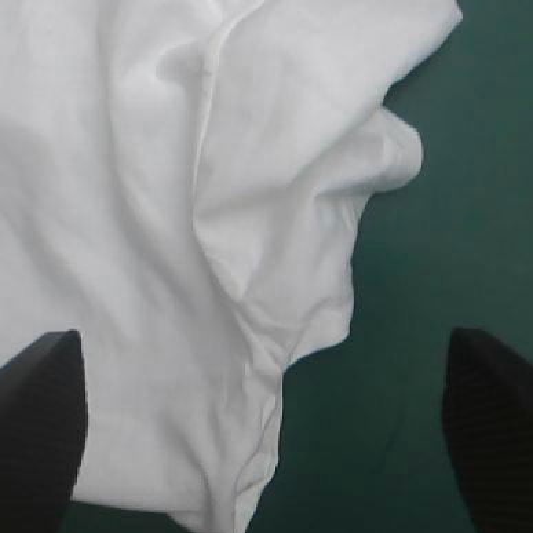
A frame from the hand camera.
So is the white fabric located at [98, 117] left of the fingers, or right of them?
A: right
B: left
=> B
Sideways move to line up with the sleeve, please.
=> 1.9 centimetres right
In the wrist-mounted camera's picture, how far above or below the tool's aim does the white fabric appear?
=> 0.2 centimetres up
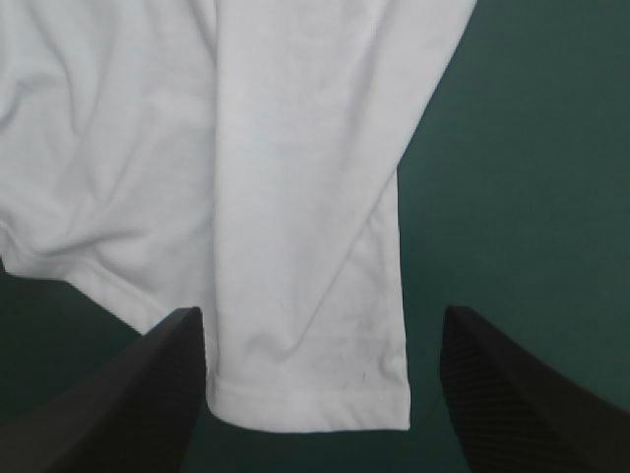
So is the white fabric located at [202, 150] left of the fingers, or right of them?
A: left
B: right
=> A
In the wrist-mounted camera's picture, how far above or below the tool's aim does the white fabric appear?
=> 0.4 centimetres up
